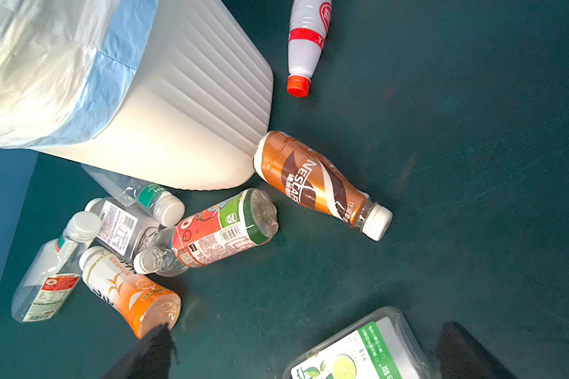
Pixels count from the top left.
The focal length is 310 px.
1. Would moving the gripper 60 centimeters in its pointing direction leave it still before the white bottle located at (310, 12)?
nope
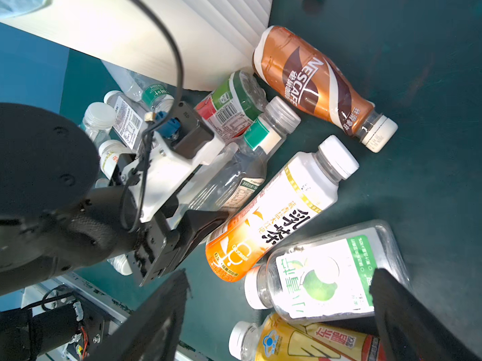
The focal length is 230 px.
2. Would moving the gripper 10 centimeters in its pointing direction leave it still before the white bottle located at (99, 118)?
yep
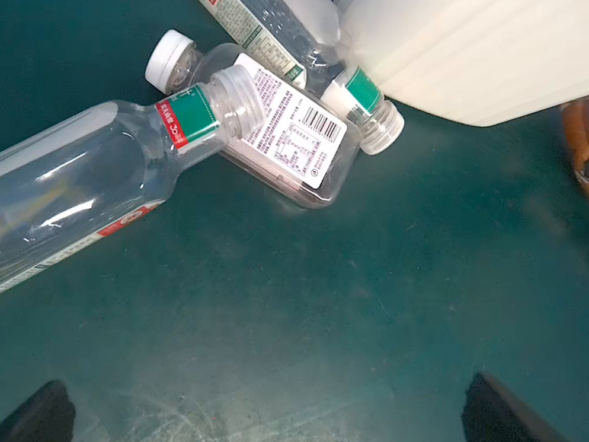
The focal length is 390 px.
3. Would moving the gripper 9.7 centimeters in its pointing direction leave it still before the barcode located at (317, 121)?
yep
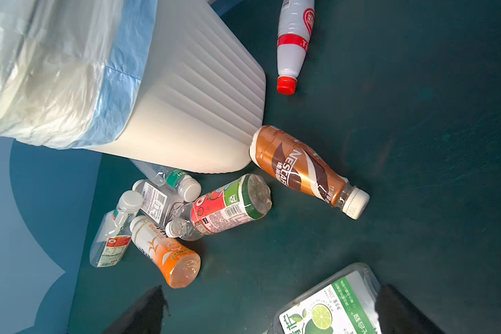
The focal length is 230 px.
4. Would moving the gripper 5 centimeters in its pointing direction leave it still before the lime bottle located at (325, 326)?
yep
